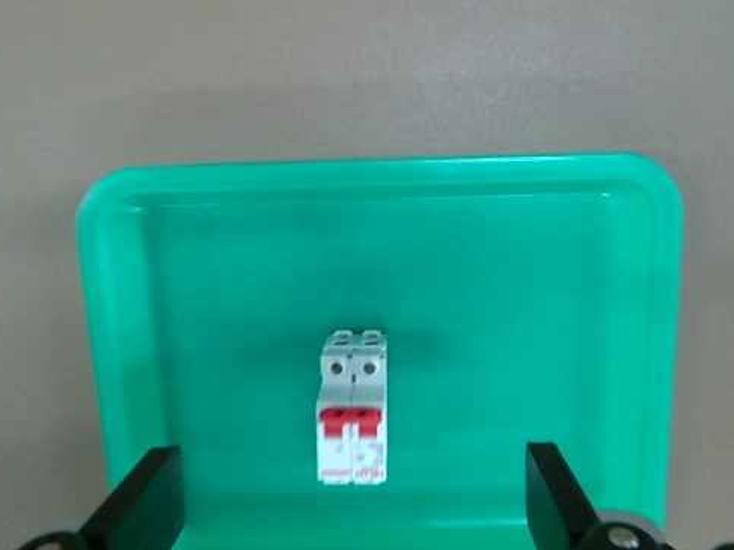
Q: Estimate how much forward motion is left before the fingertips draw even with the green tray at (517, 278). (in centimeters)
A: 18.4
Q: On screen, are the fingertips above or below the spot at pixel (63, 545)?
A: above
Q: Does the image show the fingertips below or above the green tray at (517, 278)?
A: below
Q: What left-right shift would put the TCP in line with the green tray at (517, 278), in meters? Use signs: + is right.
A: +0.086
